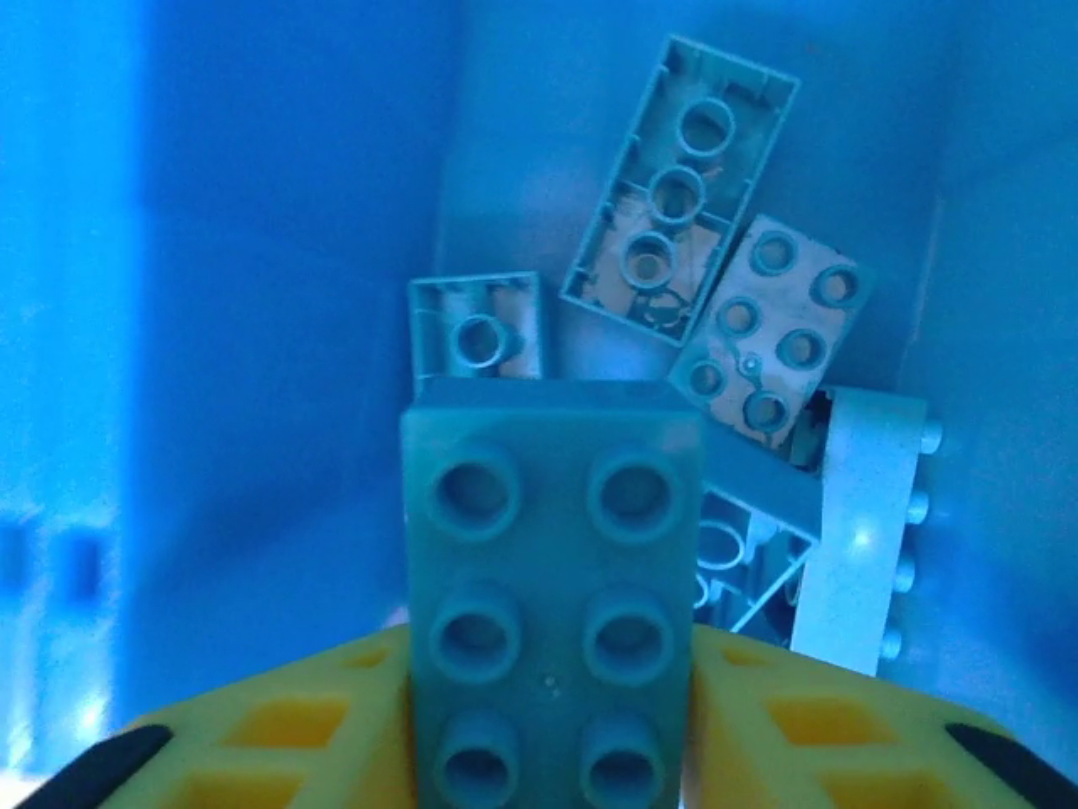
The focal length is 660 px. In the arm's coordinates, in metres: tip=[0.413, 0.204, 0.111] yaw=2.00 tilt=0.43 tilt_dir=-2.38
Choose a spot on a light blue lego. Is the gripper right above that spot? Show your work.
Light blue lego: pixel (553, 573)
Where the gripper would land: (551, 656)
Offset right in the picture ≈ 0.003 m
Offset up in the picture ≈ 0.017 m
Picture right, in the arm's axes = (cos(yaw), sin(yaw)) = (cos(2.00), sin(2.00)) = (-0.416, 0.909)
Picture up, in the arm's axes = (-sin(yaw), cos(yaw)) = (-0.909, -0.416)
Move = offset right × picture right + offset up × picture up = 0.003 × (-0.416, 0.909) + 0.017 × (-0.909, -0.416) = (-0.017, -0.004) m
Goal = tip + move = (0.413, 0.204) + (-0.017, -0.004) = (0.396, 0.200) m
Length of the move = √((-0.017)² + (-0.004)²) = 0.017 m
Lined up (within 0.02 m)? 0.017 < 0.02, so yes
